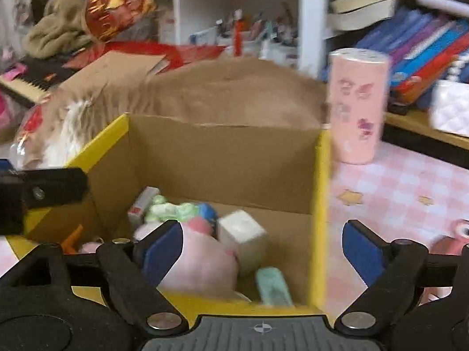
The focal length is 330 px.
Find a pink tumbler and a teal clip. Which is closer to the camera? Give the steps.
Pink tumbler: pixel (356, 105), depth ≈ 43.7 cm
Teal clip: pixel (272, 288), depth ≈ 27.2 cm
Depths: 27.2 < 43.7
Closer: teal clip
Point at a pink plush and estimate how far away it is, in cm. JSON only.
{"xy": [198, 259], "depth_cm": 23.6}
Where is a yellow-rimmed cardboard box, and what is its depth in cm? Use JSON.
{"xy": [224, 163], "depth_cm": 36.3}
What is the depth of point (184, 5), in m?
0.784
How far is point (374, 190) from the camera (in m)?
0.429
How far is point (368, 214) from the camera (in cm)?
38.5
